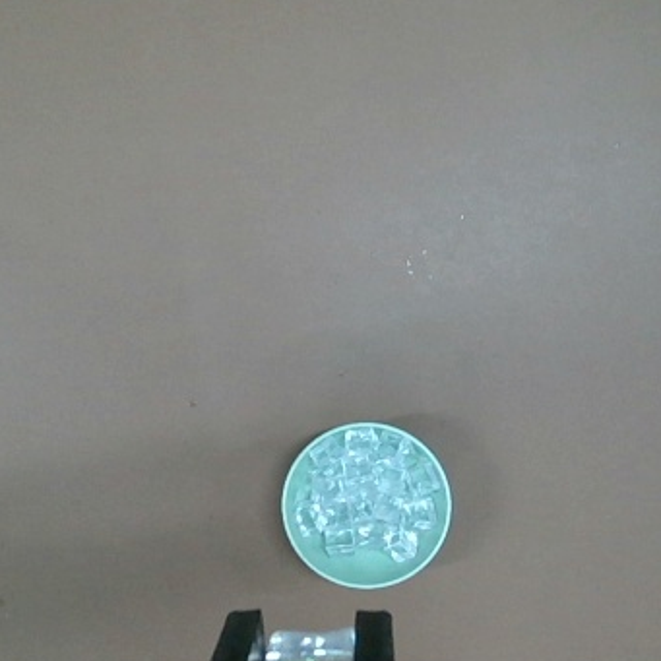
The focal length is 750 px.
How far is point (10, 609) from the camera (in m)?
0.663
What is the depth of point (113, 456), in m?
0.649
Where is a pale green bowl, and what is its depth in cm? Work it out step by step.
Position in the image: (363, 570)
Opposite edges: (282, 505), (450, 505)
Span in the image = 450 - 282 = 168 px
Real span ~ 13.5 cm
Distance from the camera = focal length * real span / span in the image = 750 * 13.5 / 168 = 60.3 cm
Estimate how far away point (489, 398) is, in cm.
63.6
